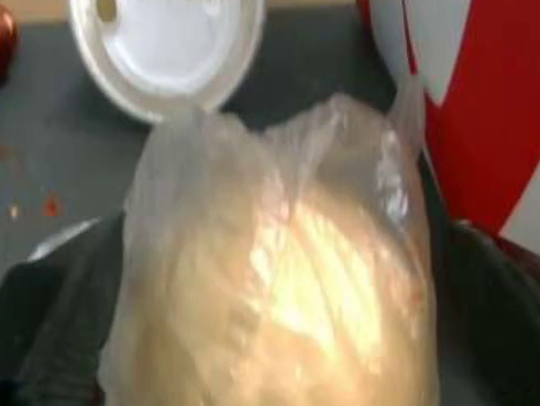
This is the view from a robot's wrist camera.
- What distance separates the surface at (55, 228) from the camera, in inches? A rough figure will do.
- About 8in
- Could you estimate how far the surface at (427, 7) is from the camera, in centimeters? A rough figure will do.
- About 19cm
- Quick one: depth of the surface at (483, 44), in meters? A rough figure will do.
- About 0.16m
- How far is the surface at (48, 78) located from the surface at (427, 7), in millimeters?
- About 216mm
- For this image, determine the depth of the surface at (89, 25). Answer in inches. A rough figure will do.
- About 9in
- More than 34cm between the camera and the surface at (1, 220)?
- No
